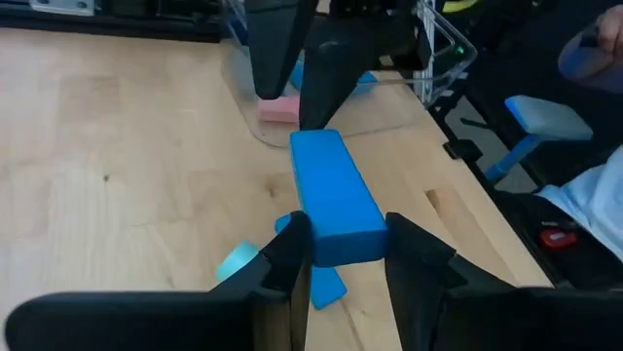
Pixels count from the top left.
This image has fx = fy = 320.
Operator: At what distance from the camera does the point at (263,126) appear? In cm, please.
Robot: 32.8
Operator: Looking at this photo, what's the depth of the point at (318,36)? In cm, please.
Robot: 17.9
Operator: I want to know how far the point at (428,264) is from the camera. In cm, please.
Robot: 6.9
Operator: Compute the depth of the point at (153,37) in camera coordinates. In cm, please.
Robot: 35.7
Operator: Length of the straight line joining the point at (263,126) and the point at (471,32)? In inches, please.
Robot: 19.1
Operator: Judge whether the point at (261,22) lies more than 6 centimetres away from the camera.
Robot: Yes.
